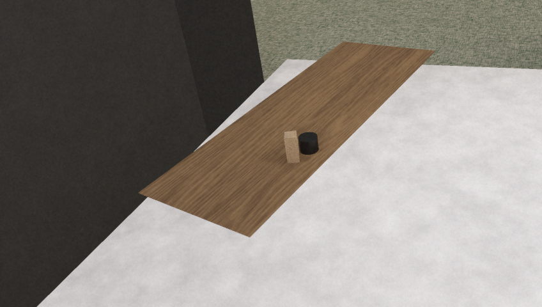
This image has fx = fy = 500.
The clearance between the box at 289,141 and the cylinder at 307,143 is 0.8 centimeters.
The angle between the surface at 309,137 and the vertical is 89°.
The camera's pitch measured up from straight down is 58°.
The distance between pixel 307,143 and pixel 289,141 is 4.0 centimeters.
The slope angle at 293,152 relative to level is 90°.
